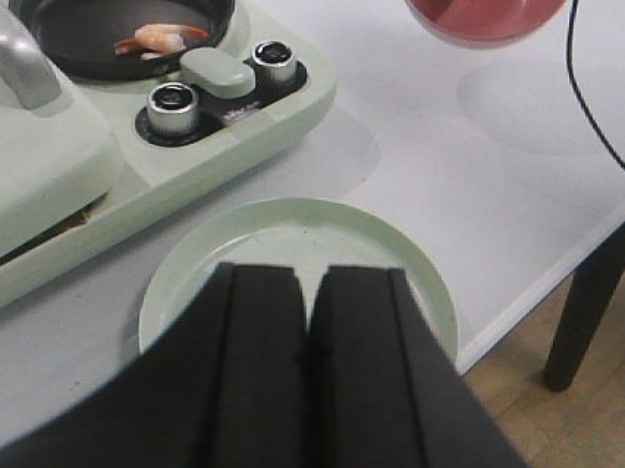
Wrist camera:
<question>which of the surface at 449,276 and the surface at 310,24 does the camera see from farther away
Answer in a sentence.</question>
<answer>In terms of distance to the camera, between the surface at 449,276 and the surface at 310,24 the larger belongs to the surface at 310,24.</answer>
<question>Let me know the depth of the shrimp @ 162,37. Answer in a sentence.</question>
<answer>The range from the camera to the shrimp @ 162,37 is 51.0 centimetres.</answer>
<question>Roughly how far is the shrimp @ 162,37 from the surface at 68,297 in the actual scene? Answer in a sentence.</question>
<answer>The shrimp @ 162,37 and the surface at 68,297 are 19.4 centimetres apart.</answer>
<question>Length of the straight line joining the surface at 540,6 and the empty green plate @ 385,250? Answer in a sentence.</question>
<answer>The distance from the surface at 540,6 to the empty green plate @ 385,250 is 21.1 centimetres.</answer>
